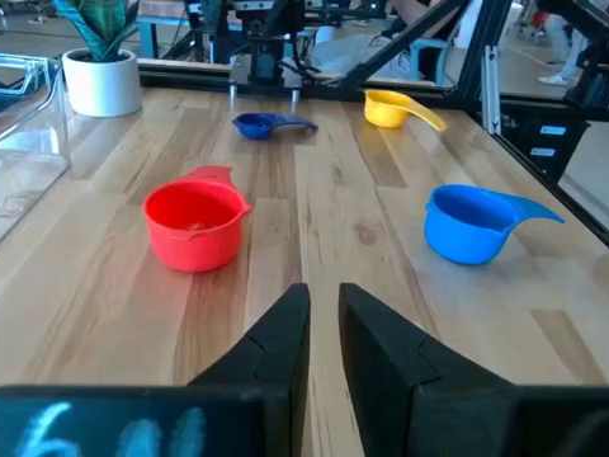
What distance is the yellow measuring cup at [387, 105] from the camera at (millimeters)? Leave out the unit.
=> 618
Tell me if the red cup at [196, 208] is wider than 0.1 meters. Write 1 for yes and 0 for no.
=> 0
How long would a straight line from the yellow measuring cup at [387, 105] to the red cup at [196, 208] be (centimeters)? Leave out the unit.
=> 38.2
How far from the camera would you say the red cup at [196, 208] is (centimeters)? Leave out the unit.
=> 36.4
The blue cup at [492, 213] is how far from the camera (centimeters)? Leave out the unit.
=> 38.2
